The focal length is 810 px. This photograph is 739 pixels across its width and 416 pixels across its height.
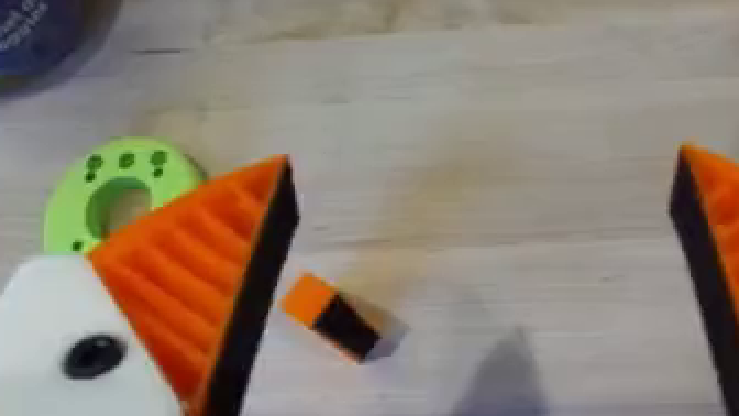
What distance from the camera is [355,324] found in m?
0.383

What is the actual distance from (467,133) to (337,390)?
0.155 meters

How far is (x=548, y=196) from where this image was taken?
1.409 feet

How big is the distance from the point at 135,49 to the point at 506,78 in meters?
0.239

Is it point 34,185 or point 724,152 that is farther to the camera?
point 34,185

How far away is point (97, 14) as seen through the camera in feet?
1.787

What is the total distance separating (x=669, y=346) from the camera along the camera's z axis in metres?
0.389

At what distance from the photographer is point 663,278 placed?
40.1 cm

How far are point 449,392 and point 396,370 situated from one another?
2.9 cm

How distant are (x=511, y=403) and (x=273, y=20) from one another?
10.81 inches

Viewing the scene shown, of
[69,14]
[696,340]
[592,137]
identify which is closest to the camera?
[696,340]

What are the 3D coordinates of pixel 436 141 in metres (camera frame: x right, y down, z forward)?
(0.038, -0.038, 0.456)

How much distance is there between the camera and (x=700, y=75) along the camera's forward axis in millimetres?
431

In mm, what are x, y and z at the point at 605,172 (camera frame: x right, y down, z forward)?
(128, -19, 426)

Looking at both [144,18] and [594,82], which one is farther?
[144,18]

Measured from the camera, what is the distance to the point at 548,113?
0.446 metres

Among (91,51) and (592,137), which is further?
(91,51)

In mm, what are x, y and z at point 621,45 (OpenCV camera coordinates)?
(146, -94, 448)

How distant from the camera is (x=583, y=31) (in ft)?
1.501

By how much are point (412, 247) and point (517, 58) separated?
0.128 m

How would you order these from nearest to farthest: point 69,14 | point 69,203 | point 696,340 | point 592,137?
point 696,340 → point 592,137 → point 69,203 → point 69,14

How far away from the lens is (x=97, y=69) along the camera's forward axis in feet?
1.737

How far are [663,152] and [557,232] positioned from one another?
7.3 cm
